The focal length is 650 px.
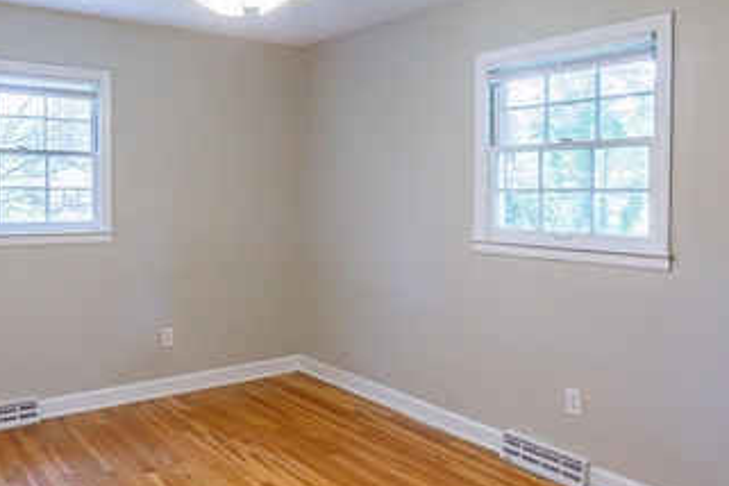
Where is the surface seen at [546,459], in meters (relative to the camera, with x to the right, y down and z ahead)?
(0.85, 1.03, 3.31)

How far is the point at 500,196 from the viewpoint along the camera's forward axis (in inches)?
140

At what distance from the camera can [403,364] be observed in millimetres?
4162

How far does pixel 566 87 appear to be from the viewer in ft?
10.6

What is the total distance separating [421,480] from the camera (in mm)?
3214

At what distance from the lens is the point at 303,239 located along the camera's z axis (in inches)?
195

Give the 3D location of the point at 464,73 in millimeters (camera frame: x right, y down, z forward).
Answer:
(541, -950, 3645)

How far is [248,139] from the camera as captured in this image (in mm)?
4612

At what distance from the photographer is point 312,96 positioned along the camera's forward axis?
188 inches

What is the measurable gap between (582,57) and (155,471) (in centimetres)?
285

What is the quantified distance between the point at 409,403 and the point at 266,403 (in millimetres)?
910

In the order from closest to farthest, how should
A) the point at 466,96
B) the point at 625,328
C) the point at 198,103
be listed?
the point at 625,328
the point at 466,96
the point at 198,103

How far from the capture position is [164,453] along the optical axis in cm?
337

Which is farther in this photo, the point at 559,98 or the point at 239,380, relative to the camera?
the point at 239,380

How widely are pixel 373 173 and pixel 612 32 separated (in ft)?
5.72

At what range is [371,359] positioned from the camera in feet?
14.4

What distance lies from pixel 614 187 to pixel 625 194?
0.19 feet

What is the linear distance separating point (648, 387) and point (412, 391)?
1489mm

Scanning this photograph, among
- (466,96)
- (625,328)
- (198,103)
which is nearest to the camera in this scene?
(625,328)

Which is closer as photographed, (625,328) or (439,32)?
(625,328)

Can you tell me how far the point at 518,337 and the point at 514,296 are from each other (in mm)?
209

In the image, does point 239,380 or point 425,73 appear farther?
point 239,380

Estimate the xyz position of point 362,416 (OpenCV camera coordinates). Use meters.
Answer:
(-0.03, 1.04, 4.06)
